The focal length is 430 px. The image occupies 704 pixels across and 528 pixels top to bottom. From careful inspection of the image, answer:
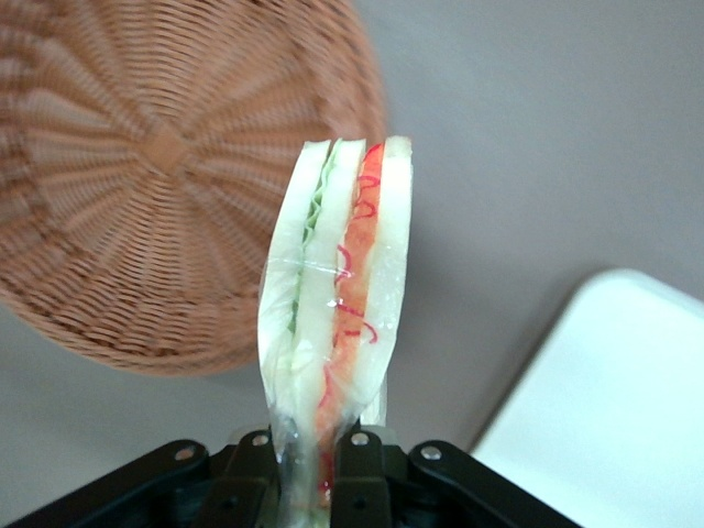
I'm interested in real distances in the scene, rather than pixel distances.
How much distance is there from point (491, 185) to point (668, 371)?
0.192m

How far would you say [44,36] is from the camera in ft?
0.907

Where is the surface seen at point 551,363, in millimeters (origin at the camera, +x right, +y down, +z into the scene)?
(146, 70, 316)

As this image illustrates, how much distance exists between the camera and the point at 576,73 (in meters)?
0.268

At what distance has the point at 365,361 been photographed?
0.131m

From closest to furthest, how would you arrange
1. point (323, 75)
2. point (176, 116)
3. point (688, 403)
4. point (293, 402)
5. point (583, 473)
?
1. point (293, 402)
2. point (323, 75)
3. point (176, 116)
4. point (688, 403)
5. point (583, 473)

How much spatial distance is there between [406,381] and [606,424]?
0.516ft

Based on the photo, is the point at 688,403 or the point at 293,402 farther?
the point at 688,403

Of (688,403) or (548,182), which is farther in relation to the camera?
(688,403)

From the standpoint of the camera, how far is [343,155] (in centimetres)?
17.3

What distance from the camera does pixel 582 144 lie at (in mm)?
278

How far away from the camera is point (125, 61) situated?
0.277 m

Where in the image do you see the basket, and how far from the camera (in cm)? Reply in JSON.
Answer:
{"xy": [143, 176], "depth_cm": 29.5}

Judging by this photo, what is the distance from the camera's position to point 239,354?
277 mm

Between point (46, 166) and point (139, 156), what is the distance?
0.231ft

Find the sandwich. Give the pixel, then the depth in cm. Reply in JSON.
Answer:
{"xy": [342, 286], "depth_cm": 14.0}

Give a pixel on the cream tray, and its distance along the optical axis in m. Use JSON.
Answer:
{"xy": [616, 407], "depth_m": 0.322}

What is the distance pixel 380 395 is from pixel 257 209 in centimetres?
19.1

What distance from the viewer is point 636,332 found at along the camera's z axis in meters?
0.306

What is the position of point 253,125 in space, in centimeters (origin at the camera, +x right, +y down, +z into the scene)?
(-6.6, -9.4, 27.9)
